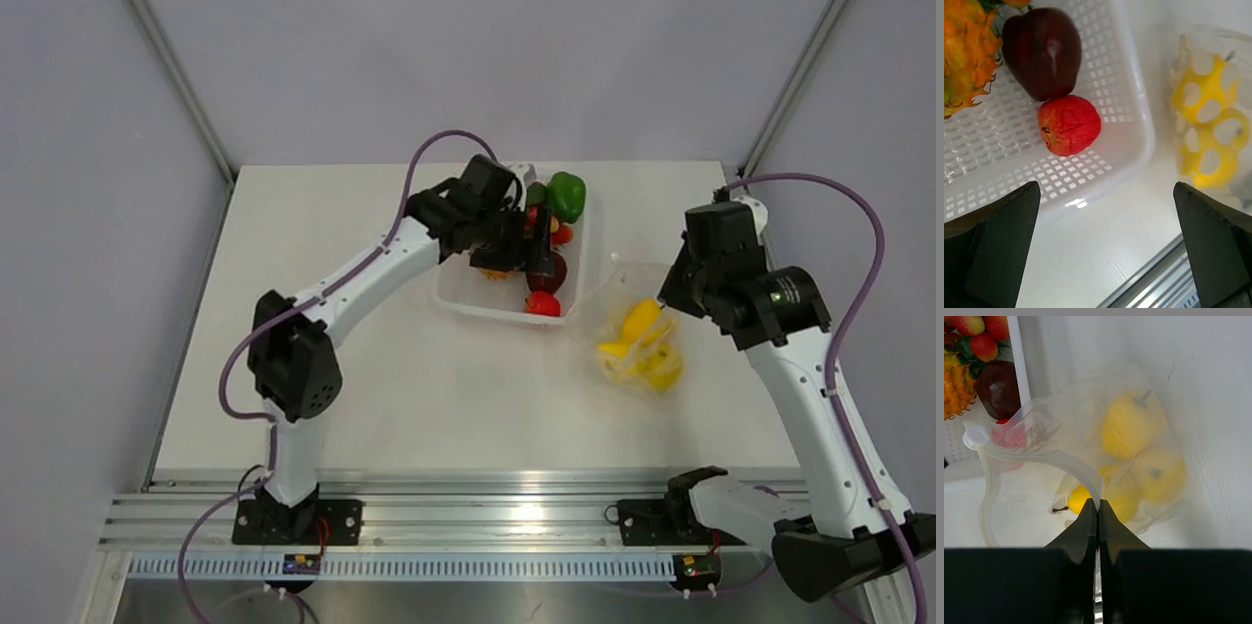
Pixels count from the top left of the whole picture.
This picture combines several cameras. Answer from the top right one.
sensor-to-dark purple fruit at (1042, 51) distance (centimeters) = 22.9
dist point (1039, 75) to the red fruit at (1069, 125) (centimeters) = 5.5
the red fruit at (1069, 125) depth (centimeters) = 25.5
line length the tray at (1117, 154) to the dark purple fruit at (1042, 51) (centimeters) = 12.4
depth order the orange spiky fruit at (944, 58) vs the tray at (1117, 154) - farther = tray
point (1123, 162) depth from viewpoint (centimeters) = 25.8
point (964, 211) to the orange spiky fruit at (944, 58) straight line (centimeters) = 14.0
